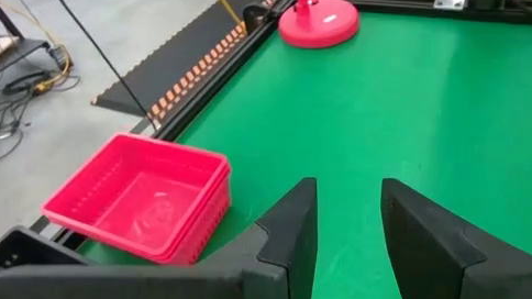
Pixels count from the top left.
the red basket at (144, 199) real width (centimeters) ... 15.7
